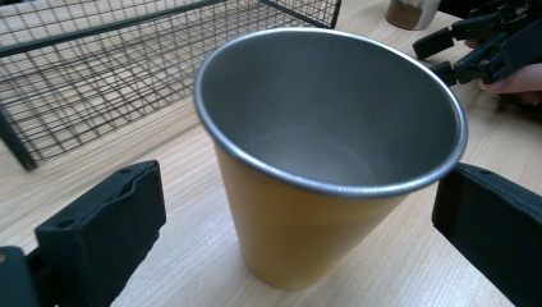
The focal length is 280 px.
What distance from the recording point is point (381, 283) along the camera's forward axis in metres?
0.16

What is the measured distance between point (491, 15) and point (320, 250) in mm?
318

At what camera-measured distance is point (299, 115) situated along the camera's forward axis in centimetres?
14.0

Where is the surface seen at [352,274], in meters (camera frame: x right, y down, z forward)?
(0.048, 0.071, 0.163)

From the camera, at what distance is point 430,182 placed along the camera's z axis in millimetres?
60

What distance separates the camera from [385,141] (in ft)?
0.39

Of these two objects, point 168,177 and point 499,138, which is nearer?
point 168,177

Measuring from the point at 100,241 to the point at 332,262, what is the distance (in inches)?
3.53

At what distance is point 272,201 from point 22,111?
10.41 inches

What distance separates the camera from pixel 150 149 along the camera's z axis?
0.22 m

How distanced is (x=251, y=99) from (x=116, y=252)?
3.13 inches

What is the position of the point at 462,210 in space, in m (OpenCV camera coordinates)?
(0.052, 0.016, 0.076)

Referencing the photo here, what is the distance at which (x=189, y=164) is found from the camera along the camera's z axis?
0.21 m

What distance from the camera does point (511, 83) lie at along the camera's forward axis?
0.809 feet

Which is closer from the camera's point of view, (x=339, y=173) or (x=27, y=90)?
(x=339, y=173)

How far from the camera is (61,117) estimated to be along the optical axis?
0.758 ft
